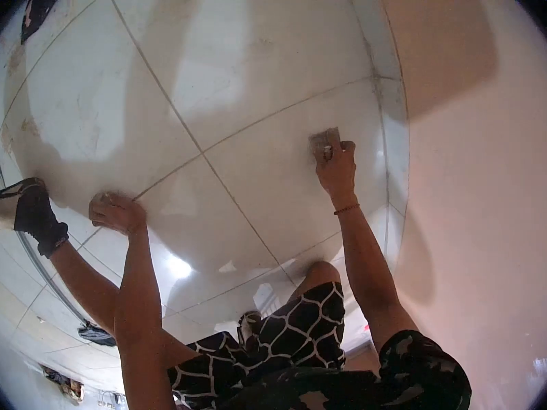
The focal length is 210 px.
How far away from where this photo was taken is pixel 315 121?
0.396 meters

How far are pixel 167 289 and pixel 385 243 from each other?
834mm

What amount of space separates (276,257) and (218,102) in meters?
0.440

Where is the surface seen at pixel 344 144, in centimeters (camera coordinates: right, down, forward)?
(14.4, -12.3, 39.8)

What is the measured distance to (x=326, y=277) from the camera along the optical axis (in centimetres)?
59.3

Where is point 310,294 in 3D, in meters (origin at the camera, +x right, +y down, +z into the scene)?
(0.104, 0.252, 0.550)

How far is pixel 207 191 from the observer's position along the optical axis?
22.81 inches

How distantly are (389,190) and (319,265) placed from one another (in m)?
0.329

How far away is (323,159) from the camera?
1.310 feet

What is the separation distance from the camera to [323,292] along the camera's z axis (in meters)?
0.547

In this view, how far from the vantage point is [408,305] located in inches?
29.26

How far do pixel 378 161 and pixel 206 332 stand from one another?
0.860 meters

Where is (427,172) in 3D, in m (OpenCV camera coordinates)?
(0.342, -0.076, 0.373)

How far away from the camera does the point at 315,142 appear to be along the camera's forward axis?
0.411m

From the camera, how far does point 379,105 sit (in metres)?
0.411

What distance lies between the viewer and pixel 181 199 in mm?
591
